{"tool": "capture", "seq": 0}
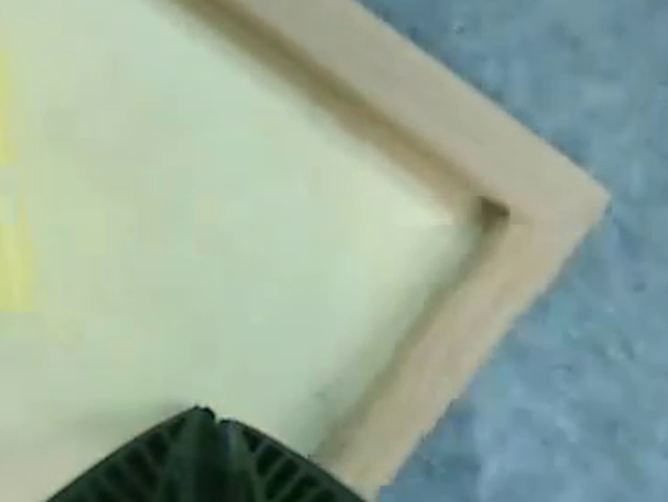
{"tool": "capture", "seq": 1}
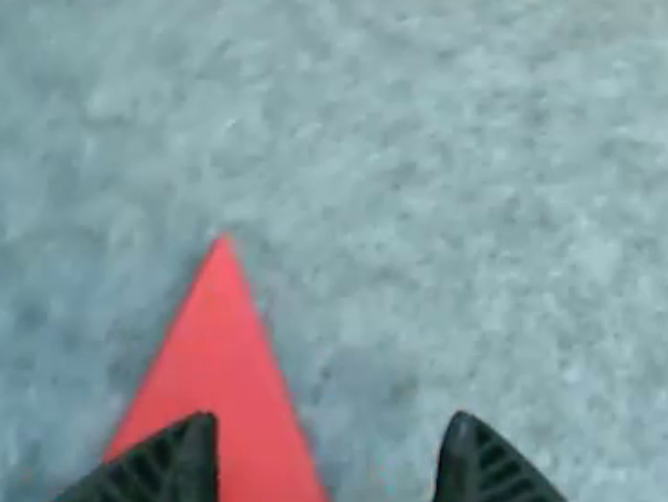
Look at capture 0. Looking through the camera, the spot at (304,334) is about 115 mm away.
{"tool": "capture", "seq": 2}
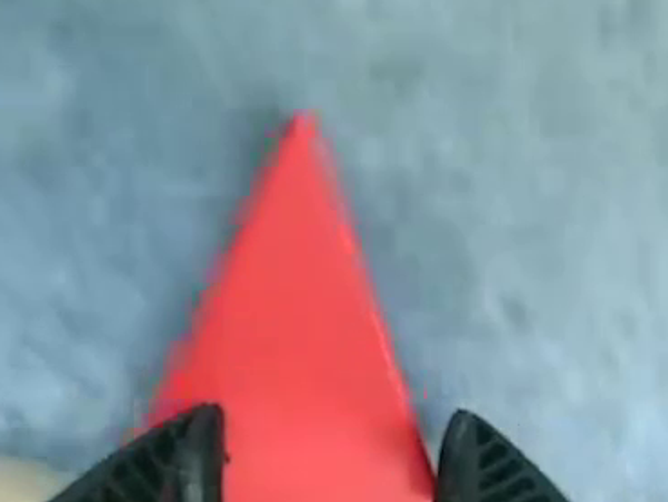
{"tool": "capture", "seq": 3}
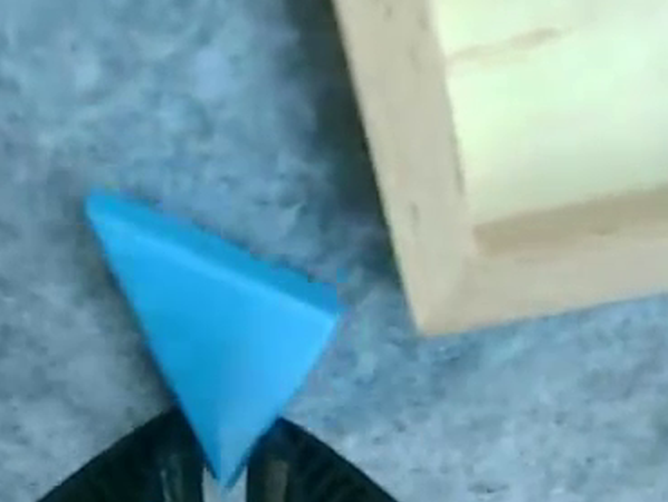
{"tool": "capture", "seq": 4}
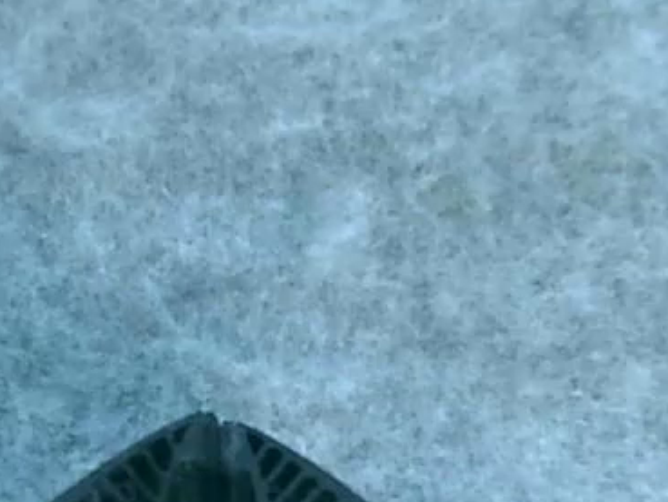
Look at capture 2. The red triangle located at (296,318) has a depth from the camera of 109 mm.
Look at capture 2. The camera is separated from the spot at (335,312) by 109 mm.
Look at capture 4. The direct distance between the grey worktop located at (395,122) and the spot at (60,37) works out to 59 mm.
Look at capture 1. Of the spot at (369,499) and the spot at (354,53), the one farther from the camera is the spot at (354,53).
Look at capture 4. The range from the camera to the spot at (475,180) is 137 mm.
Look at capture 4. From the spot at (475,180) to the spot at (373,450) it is 47 mm.
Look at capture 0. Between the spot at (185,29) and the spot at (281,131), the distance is 19 mm.
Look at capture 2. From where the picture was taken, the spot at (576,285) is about 113 mm away.
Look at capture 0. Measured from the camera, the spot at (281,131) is 112 mm away.
